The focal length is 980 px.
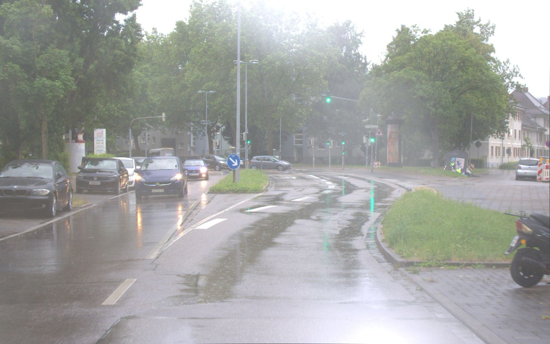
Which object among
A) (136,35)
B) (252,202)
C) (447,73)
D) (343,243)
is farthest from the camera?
(447,73)

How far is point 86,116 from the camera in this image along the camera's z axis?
60400 mm

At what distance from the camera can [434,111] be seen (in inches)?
2720

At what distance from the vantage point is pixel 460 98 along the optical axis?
69646mm

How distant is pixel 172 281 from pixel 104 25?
49080 millimetres

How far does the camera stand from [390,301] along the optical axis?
1065 cm

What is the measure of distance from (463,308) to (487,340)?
1.61 metres

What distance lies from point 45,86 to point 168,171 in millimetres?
7140

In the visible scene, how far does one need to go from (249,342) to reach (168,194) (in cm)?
2635

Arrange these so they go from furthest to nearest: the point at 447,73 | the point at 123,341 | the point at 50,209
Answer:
the point at 447,73 > the point at 50,209 > the point at 123,341

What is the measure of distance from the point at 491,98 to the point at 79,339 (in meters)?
70.3

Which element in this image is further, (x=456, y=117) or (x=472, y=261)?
(x=456, y=117)

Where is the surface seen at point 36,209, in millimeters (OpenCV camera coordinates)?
(-5728, 994, 23798)

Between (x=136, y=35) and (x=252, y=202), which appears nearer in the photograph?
(x=252, y=202)

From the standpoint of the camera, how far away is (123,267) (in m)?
13.2

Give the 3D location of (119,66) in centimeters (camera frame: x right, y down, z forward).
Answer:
(-959, -629, 6122)

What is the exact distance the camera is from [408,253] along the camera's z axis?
14021 mm

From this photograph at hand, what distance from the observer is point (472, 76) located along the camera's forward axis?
249ft

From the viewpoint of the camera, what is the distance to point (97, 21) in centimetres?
5722

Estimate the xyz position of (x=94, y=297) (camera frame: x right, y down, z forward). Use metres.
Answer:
(-1.91, 1.37, 10.51)

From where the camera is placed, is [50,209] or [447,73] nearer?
[50,209]

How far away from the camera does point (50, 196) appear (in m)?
23.8

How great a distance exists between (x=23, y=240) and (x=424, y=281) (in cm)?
1416
